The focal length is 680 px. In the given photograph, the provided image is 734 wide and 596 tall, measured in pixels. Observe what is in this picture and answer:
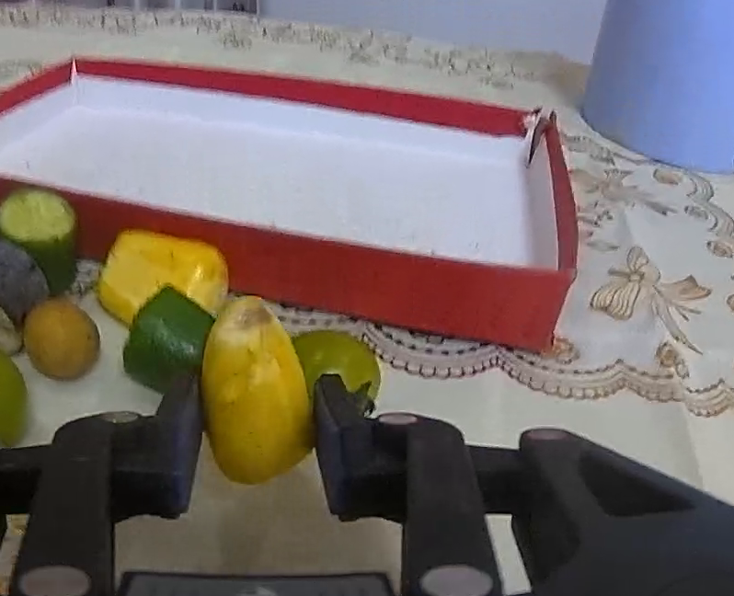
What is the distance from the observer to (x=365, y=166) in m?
0.385

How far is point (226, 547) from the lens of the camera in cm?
17.7

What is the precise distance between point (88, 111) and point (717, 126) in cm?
45.0

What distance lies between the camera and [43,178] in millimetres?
332

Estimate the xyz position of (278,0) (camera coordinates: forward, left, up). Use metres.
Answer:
(1.373, 0.179, 0.639)

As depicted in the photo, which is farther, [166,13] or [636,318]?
[166,13]

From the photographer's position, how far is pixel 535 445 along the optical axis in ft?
0.295

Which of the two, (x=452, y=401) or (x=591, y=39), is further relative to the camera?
(x=591, y=39)

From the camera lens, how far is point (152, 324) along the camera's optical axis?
20.9 centimetres

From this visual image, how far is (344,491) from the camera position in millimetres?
94

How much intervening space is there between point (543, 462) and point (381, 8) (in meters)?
1.324

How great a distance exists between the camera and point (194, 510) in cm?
18.6

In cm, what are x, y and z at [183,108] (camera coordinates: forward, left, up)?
(42.2, 11.8, 12.2)

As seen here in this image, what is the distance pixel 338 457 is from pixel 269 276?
16.7 centimetres

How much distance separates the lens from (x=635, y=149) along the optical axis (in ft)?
1.573

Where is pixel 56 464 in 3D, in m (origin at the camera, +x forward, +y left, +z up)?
(0.077, 0.037, -0.021)

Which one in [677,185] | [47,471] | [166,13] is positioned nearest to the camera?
[47,471]

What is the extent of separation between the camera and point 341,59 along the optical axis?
581 millimetres

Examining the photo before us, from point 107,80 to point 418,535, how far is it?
43.1cm

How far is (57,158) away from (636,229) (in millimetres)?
329

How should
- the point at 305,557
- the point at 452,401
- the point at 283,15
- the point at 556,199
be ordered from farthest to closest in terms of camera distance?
1. the point at 283,15
2. the point at 556,199
3. the point at 452,401
4. the point at 305,557

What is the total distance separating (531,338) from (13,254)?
7.67 inches

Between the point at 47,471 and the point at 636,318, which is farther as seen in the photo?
the point at 636,318
